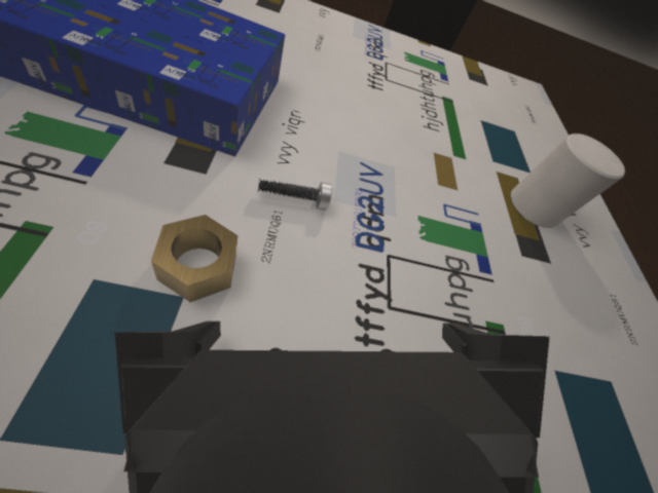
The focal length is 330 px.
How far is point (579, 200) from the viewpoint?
0.875 feet

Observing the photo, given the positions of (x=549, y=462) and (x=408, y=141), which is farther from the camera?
(x=408, y=141)

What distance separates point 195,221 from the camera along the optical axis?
182 mm

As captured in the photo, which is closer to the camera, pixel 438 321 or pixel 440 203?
pixel 438 321

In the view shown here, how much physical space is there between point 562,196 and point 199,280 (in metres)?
0.278

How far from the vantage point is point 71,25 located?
0.208 meters

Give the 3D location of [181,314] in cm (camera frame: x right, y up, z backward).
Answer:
(-7.6, -3.5, -17.2)

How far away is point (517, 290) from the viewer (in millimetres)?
246

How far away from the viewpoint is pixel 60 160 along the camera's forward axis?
0.203 m

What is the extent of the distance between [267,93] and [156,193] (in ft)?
0.439

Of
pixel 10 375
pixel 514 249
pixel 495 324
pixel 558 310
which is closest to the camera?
pixel 10 375

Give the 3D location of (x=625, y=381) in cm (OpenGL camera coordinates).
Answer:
(20.1, -9.2, -22.6)

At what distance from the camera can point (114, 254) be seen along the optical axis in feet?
0.592

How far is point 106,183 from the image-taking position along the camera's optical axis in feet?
0.667

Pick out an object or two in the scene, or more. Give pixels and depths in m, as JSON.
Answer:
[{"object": "box", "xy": [147, 63], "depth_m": 0.208}, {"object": "nut", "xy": [189, 240], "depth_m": 0.186}, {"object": "cylinder", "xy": [567, 181], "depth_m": 0.260}, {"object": "bolt", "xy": [301, 192], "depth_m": 0.225}]

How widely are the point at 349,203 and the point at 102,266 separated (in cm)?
15.9

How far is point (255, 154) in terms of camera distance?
25.1cm

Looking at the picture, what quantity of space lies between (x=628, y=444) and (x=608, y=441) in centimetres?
1.5
